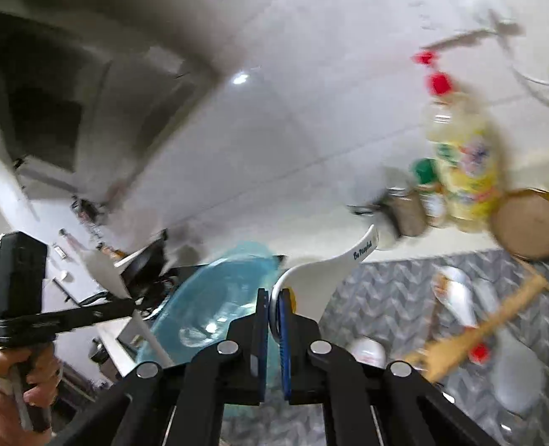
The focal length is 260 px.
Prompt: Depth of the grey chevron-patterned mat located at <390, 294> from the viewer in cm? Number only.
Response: 34.0

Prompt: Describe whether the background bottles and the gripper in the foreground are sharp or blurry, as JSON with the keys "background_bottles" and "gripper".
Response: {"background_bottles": "blurry", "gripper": "sharp"}

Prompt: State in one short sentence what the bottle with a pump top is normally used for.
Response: It is normally used to dispense a liquid such as soap.

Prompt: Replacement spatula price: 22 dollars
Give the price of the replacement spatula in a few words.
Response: 22 dollars

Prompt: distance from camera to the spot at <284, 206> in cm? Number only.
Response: 61.8

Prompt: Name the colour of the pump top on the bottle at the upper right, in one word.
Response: Red

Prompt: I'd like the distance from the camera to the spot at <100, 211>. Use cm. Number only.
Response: 108.8

